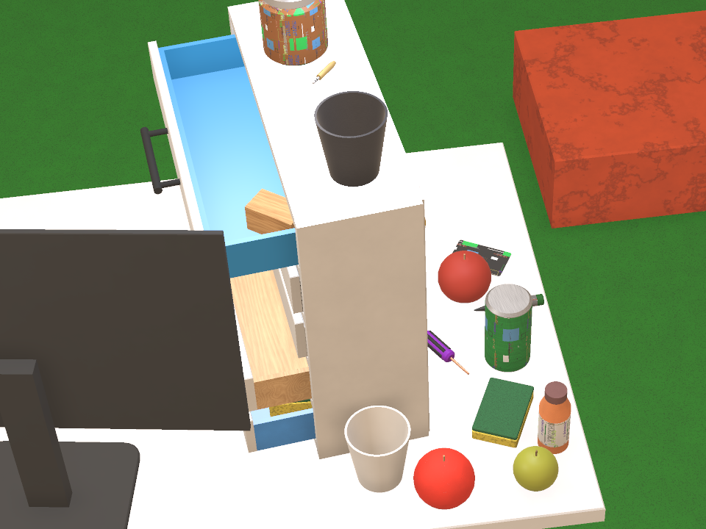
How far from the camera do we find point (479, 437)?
2.288m

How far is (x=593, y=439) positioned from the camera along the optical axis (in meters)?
3.313

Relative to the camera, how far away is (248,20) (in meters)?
2.281

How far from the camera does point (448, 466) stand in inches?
85.43

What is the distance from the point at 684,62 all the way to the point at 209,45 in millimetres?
1816

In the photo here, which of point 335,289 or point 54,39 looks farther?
point 54,39

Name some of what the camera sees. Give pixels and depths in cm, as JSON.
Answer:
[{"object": "screwdriver", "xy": [442, 349], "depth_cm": 239.2}, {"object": "cup", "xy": [352, 136], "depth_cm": 195.5}]

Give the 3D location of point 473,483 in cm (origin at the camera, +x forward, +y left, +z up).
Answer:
(218.7, -15.9, -28.9)

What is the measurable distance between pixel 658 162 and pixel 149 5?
1.535 metres

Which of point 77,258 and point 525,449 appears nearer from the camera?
point 77,258

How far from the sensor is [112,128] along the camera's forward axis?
4.083 m

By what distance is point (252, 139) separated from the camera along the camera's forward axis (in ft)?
7.301

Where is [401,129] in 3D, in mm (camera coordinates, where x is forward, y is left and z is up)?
(4028, -117, 329)

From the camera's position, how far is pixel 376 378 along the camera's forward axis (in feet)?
7.204

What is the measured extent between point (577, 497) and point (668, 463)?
3.600 feet

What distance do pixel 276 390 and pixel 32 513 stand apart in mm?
371

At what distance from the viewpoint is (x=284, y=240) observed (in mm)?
2020

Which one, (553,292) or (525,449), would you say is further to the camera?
(553,292)
